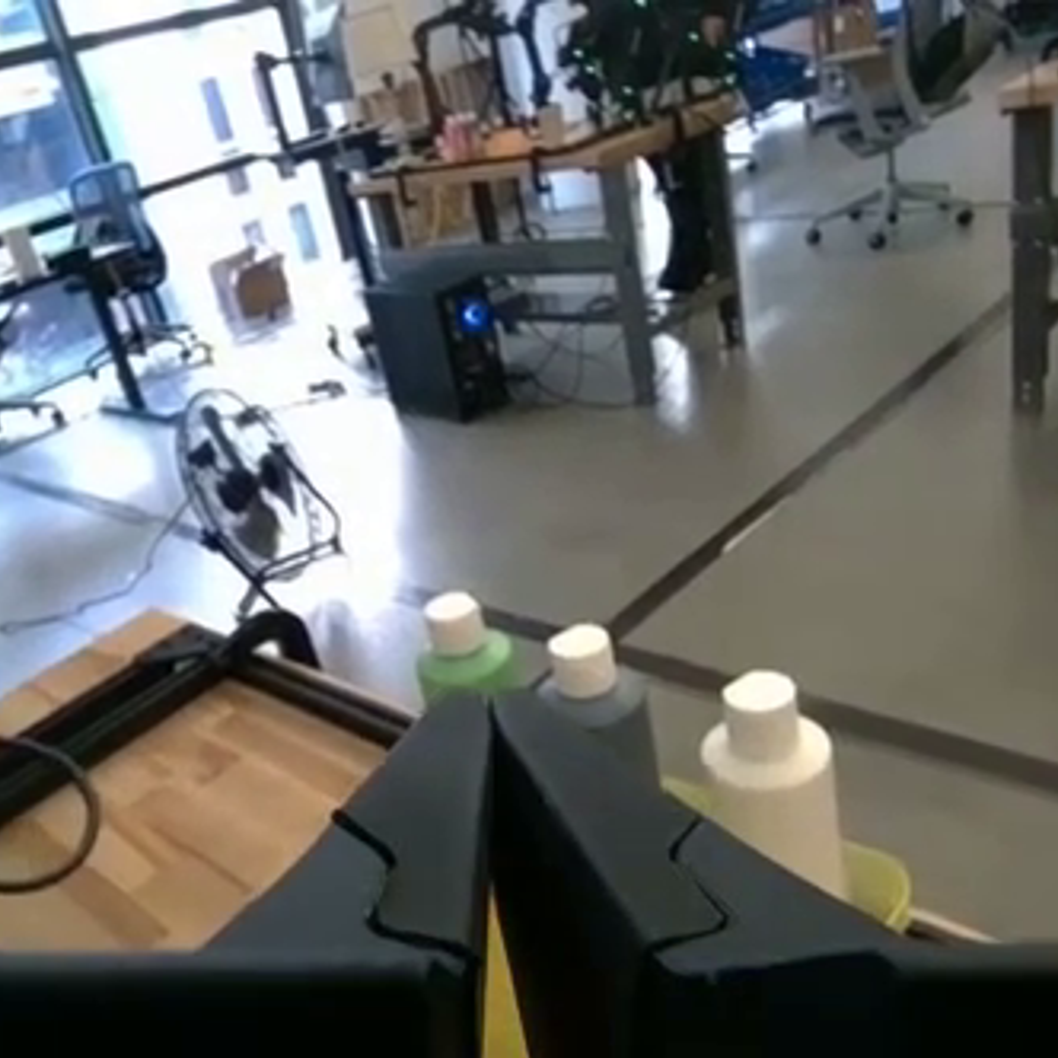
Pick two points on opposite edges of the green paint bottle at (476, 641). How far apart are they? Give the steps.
True span ≈ 4.2 cm
Endpoints: (424, 650), (505, 637)
Span in the image = sqrt((505 - 424)^2 + (650 - 637)^2) = 82 px
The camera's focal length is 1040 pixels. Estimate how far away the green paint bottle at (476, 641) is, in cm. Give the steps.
Distance from the camera = focal length * true span / span in the image = 1040 * 4.2 / 82 = 53.3 cm
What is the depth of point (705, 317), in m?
3.90
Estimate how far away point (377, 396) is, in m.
4.21
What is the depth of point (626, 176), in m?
3.19
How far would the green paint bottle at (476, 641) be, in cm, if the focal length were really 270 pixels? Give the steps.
Distance from the camera = focal length * true span / span in the image = 270 * 4.2 / 82 = 13.8 cm
